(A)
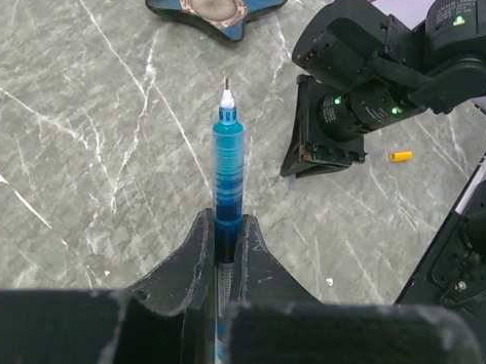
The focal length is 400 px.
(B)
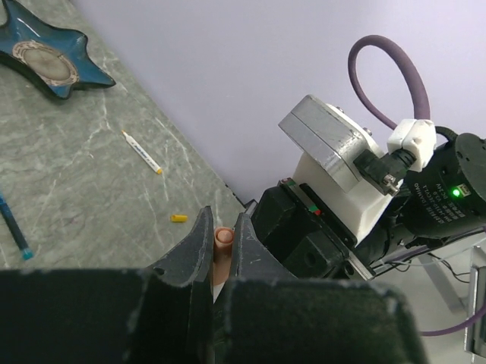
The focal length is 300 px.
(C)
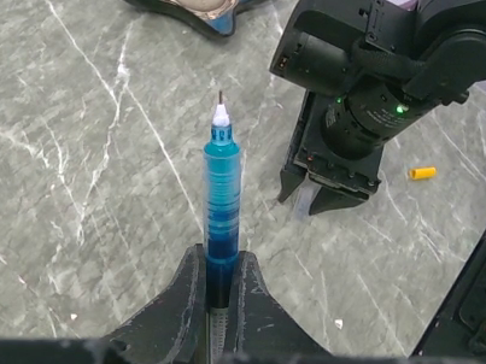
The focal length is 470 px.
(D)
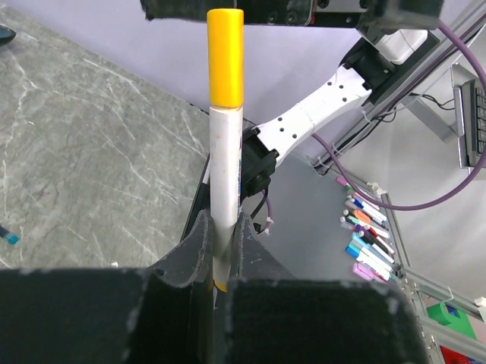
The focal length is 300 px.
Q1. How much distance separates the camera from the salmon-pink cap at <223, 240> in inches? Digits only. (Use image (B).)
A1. 4.2

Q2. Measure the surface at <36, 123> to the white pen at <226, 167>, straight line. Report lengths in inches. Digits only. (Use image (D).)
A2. 18.6

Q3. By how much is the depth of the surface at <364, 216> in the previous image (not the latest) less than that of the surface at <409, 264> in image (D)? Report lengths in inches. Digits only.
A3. 9.0

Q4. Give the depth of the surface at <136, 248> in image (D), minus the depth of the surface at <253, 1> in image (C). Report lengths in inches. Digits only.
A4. -8.1

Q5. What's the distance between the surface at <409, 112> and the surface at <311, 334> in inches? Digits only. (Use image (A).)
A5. 13.8

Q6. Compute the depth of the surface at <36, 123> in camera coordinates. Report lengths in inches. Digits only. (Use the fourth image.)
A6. 18.0

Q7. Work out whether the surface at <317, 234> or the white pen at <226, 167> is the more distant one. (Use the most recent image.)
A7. surface at <317, 234>

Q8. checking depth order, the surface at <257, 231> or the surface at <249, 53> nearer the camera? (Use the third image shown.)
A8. surface at <257, 231>

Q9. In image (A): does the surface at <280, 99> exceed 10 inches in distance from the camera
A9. Yes.

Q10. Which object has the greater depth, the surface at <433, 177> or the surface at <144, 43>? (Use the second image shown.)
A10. surface at <144, 43>

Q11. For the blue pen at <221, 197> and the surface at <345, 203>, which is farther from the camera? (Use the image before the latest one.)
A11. surface at <345, 203>

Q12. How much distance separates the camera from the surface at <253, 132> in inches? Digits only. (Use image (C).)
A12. 21.4

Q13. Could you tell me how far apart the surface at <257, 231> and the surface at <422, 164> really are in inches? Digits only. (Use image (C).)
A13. 9.4

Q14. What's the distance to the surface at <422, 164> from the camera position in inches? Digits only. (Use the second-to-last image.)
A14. 22.7

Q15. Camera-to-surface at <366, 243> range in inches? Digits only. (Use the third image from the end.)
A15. 8.0

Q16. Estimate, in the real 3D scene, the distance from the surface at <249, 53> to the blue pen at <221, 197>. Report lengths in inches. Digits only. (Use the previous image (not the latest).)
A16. 20.2

